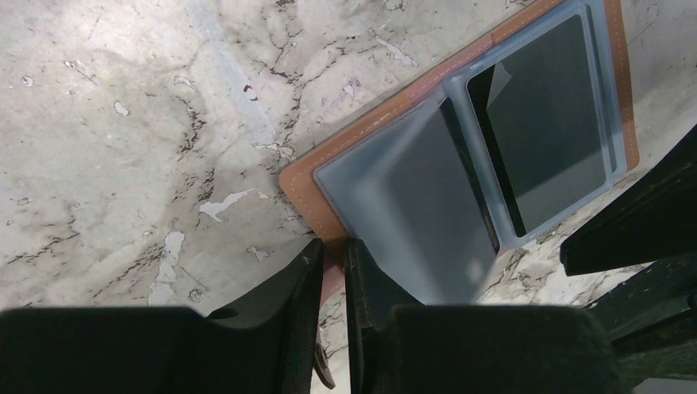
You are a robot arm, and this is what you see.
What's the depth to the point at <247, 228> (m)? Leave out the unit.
0.141

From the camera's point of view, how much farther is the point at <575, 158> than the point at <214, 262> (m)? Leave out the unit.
0.025

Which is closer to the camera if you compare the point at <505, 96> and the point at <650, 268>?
point at <505, 96>

